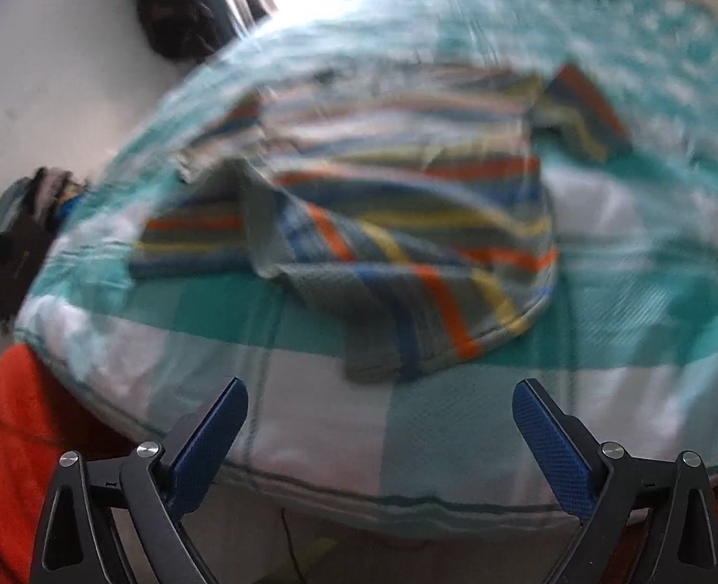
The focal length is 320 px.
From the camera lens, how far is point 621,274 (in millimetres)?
162

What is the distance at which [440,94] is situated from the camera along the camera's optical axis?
12.72 inches

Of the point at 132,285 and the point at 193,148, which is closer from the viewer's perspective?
the point at 132,285

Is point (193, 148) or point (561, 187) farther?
point (193, 148)

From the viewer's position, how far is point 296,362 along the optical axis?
0.186m

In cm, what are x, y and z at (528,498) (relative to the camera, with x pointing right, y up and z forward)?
(8.1, -10.3, 12.0)

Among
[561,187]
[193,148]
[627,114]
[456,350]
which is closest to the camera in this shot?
[456,350]

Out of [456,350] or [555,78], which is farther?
[555,78]

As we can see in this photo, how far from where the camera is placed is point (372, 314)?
189mm

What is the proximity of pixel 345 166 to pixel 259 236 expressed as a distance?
10.2 centimetres

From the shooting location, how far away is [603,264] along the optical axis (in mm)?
170

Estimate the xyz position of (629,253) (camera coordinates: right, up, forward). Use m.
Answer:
(0.187, 0.026, 0.167)

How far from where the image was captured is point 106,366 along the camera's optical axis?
22.4cm

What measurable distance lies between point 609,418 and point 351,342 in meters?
0.153

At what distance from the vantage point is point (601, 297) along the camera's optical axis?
0.159 meters

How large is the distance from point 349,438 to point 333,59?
577 millimetres

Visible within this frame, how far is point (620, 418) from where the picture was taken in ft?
0.399

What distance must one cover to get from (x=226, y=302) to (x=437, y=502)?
18.7 cm

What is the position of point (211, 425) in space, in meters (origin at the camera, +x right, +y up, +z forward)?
(-0.045, -0.040, 0.085)

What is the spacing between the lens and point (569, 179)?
0.216 metres

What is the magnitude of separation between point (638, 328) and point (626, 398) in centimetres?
4.5

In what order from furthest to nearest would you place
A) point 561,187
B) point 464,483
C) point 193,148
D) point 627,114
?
point 193,148 > point 627,114 > point 561,187 > point 464,483
